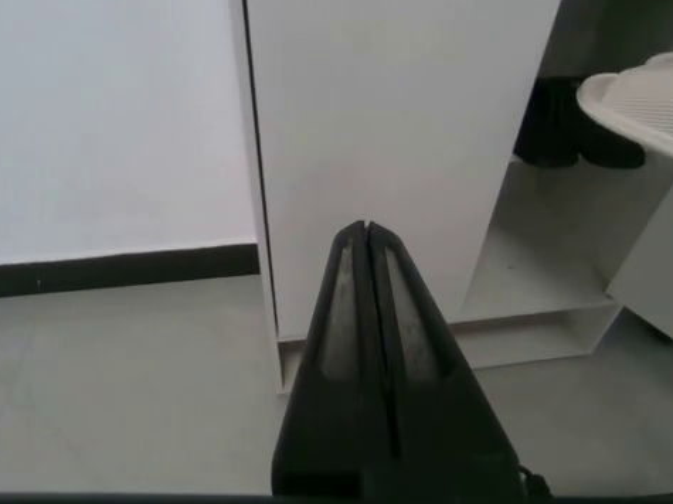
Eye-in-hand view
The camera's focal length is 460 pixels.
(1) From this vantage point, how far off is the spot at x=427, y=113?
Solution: roughly 0.374 m
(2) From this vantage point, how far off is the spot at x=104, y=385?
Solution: roughly 0.641 m
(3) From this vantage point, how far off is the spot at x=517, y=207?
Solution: roughly 0.754 m
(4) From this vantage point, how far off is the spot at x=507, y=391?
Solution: roughly 0.665 m
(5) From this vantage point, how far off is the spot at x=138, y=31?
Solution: roughly 0.528 m
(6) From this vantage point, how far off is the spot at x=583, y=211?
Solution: roughly 0.689 m
